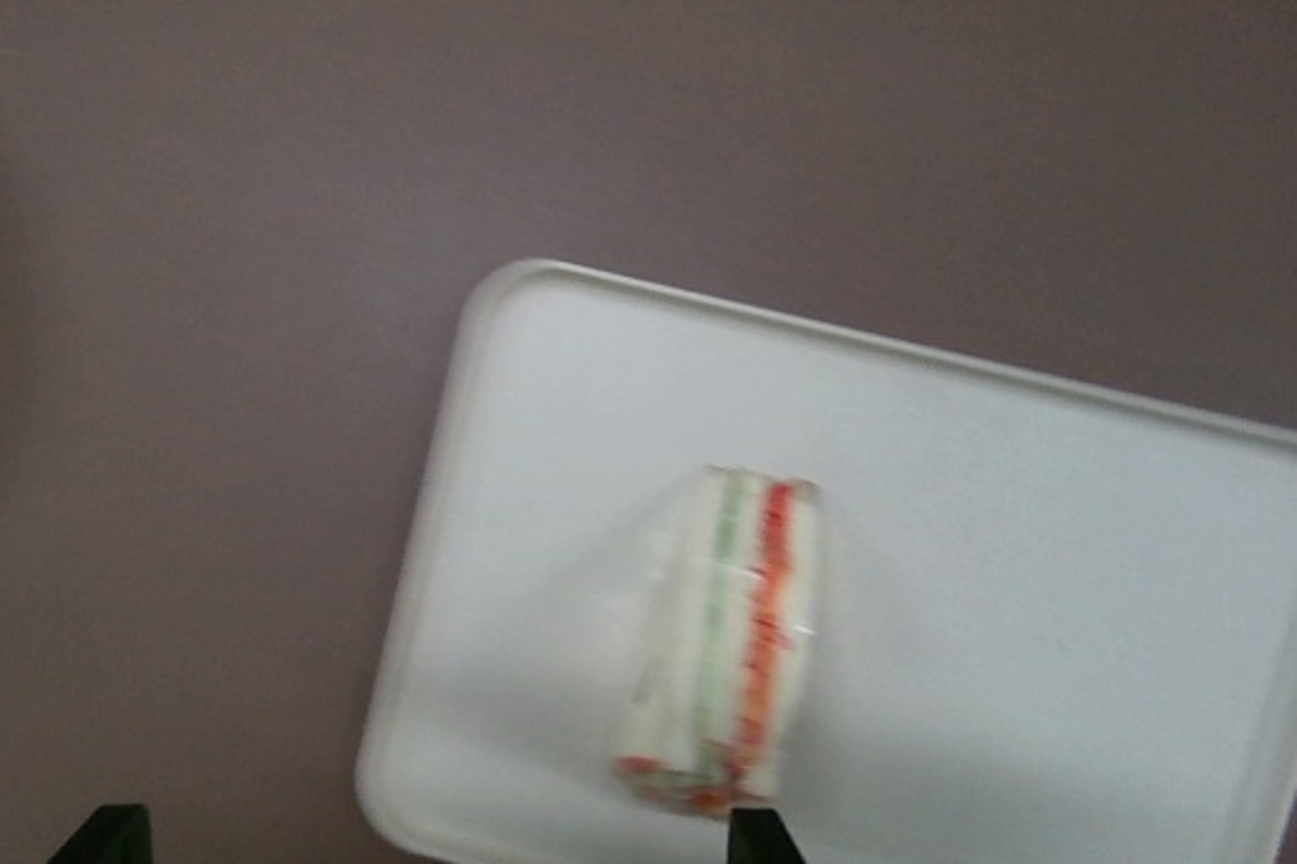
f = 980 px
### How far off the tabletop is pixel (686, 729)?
95 mm

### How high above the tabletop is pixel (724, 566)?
43 mm

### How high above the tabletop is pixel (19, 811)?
0 mm

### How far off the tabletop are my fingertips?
269 mm

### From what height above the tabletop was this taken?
428 mm

